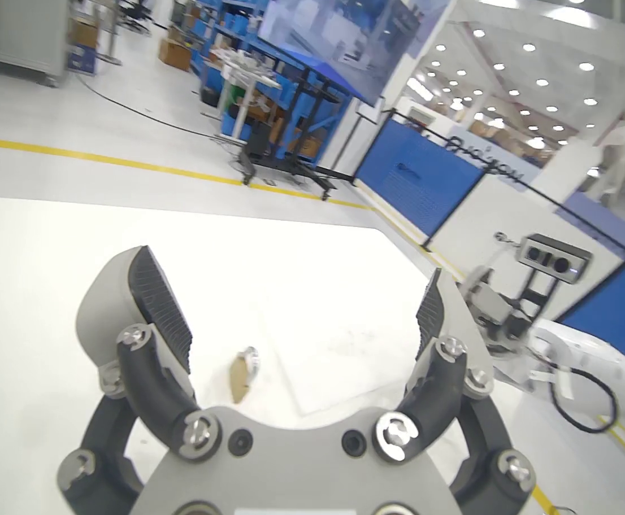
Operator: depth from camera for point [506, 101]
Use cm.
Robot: ~566.9 centimetres
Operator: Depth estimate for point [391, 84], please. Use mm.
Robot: ~3307 millimetres
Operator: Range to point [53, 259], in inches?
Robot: ~11.4 inches
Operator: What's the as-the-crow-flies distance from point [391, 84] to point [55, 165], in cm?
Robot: ~349.5 centimetres
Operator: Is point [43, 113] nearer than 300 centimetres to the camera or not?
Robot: yes
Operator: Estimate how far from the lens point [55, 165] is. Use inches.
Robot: ~56.0 inches
